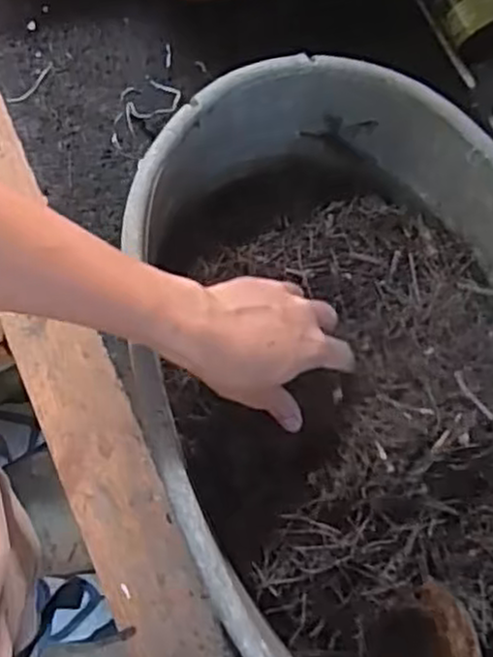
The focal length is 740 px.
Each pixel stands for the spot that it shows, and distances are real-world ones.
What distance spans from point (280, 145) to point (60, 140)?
0.256m

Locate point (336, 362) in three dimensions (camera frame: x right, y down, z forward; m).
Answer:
(0.060, 0.022, 0.558)

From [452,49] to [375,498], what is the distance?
55.1 centimetres

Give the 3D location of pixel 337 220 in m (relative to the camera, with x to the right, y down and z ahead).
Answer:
(0.074, -0.098, 0.666)

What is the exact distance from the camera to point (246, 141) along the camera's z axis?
66.3 cm

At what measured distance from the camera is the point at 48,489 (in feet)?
4.512

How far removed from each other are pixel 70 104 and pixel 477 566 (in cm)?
58.8

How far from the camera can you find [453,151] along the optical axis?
2.127 ft

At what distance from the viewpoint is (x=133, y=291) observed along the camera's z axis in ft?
1.490

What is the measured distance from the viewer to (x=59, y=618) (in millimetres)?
1295

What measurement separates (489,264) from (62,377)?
1.336ft

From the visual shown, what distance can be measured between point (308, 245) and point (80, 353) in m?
0.259

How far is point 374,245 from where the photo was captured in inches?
25.60

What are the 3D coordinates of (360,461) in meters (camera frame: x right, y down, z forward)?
(0.076, 0.092, 0.566)

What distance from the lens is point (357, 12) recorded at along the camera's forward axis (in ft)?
2.962

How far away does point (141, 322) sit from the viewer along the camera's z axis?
460 mm

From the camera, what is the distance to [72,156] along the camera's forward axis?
0.781 metres
